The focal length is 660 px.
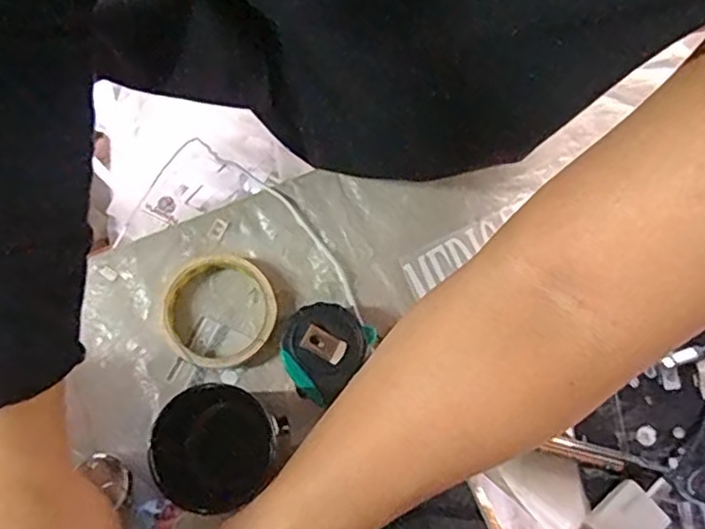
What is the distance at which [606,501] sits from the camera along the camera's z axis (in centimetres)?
50.5

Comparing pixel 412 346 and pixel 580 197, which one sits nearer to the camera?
pixel 580 197

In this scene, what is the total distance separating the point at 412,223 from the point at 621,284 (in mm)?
315

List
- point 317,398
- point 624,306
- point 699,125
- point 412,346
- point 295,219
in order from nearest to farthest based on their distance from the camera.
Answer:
point 699,125 < point 624,306 < point 412,346 < point 317,398 < point 295,219

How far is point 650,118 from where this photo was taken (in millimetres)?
255

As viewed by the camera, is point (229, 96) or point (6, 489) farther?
point (229, 96)

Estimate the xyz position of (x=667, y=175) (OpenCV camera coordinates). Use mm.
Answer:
(112, -32, 236)

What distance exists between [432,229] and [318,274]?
10.4 cm

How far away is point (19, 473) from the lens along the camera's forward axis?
281 millimetres

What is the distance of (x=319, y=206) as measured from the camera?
0.562 meters

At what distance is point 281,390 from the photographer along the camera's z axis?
52.7 cm

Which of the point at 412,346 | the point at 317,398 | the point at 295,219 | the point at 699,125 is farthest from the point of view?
the point at 295,219

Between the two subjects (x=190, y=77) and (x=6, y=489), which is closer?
(x=6, y=489)

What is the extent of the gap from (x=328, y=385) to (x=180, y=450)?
0.388 feet

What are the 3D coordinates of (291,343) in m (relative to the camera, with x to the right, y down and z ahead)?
(-0.046, 0.059, 0.503)

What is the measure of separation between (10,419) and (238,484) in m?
0.237

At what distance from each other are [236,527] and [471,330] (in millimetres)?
168

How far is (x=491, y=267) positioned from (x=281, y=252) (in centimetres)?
28.1

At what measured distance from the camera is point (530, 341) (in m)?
0.286

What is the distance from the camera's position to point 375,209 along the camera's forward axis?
56.8cm

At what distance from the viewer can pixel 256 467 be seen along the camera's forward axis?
1.602 feet

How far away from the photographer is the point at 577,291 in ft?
0.897

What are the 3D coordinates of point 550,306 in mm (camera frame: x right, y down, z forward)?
(84, 18, 283)
